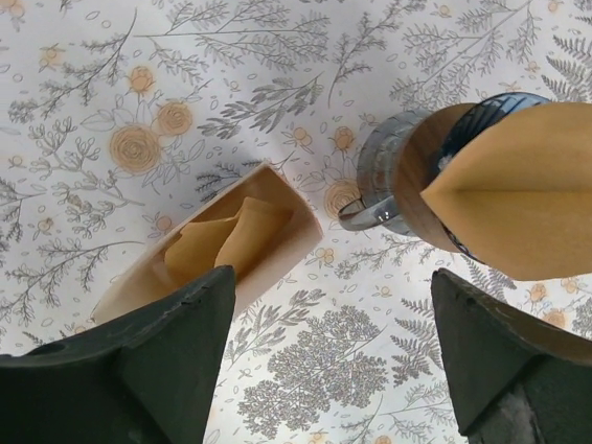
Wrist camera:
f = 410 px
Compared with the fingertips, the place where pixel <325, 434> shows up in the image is lower.
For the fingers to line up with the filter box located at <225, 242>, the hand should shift 7 centimeters to the left.
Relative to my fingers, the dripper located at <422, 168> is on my right.
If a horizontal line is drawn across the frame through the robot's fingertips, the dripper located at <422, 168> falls above it.
